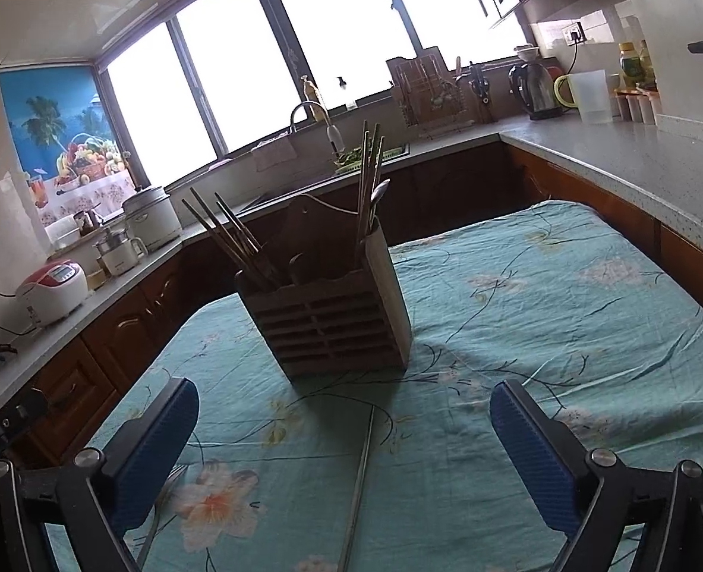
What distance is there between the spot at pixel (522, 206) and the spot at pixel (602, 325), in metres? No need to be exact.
I get 0.91 m.
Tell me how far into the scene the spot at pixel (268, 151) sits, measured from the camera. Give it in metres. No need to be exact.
The camera is 1.70 m from the spot at pixel (268, 151).
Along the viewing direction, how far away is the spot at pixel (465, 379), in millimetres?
Depth: 290 mm.
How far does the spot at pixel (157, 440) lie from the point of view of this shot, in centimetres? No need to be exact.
I'd estimate 8 cm.
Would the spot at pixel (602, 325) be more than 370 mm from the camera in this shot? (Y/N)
N.
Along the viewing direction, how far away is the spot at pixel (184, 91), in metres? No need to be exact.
Somewhere near 1.74 m.
